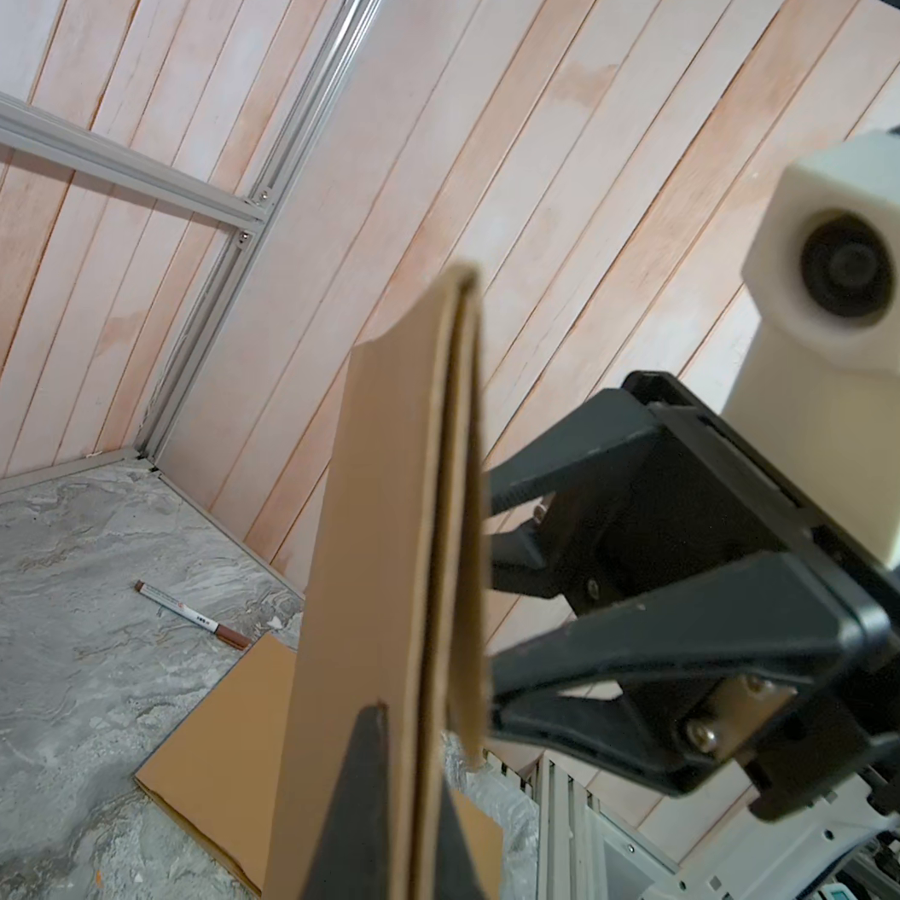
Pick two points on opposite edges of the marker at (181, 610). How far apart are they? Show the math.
Real span ≈ 14.1 cm
Opposite edges: (134, 585), (248, 646)
Span in the image = √((248 − 134)² + (646 − 585)²) = 129 px
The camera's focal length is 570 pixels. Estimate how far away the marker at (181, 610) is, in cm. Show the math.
Distance = focal length × real span / span in the image = 570 × 14.1 / 129 = 62.3 cm
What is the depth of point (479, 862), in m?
0.58
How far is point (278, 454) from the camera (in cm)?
85.2
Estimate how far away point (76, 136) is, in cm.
51.2
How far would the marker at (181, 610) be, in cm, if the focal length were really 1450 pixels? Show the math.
Distance = focal length × real span / span in the image = 1450 × 14.1 / 129 = 158.5 cm
